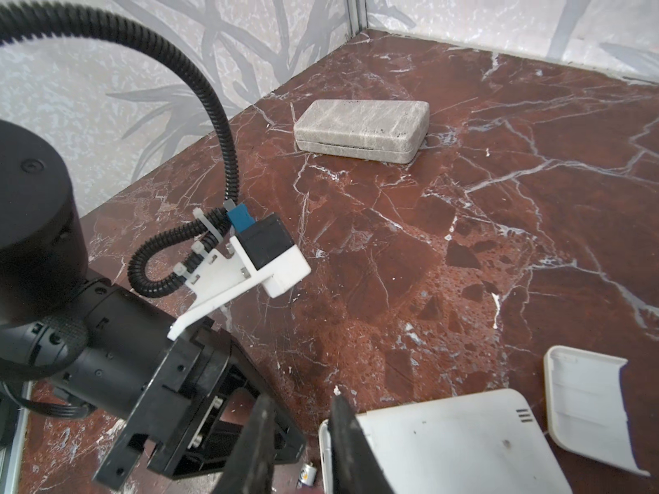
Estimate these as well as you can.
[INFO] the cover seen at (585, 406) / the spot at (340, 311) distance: 0.160 m
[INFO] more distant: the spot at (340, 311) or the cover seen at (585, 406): the spot at (340, 311)
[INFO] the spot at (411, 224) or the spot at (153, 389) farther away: the spot at (411, 224)
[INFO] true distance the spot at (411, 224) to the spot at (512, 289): 0.096 m
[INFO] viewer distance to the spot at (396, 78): 0.445 m
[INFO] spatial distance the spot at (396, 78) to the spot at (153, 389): 0.482 m
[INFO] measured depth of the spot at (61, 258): 0.100 m
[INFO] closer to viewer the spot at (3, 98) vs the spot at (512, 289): the spot at (512, 289)
